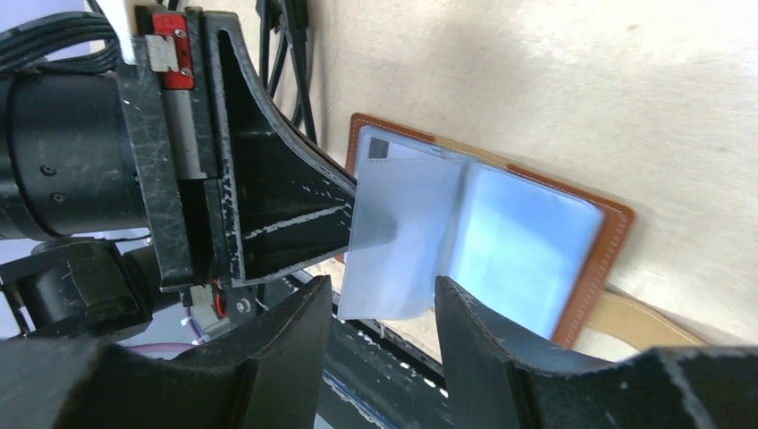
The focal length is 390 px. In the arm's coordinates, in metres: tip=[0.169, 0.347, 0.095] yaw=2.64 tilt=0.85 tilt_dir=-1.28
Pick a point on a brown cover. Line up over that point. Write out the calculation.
Brown cover: pixel (619, 214)
Where the gripper would land: (469, 242)
Offset right in the image ~ 0.064 m
Offset up in the image ~ 0.024 m
Image right, in the arm's axes = (cos(yaw), sin(yaw)) = (cos(2.64), sin(2.64)) = (-0.877, 0.481)
Image up, in the arm's axes = (-sin(yaw), cos(yaw)) = (-0.481, -0.877)
Move = offset right * image right + offset up * image up = 0.064 * (-0.877, 0.481) + 0.024 * (-0.481, -0.877) = (-0.068, 0.010) m
New position = tip + move = (0.169, 0.347) + (-0.068, 0.010) = (0.101, 0.357) m
Distance to move = sqrt((-0.068)**2 + 0.010**2) = 0.069 m
Already lined up (within 0.02 m)? 0.069 >= 0.02, so no
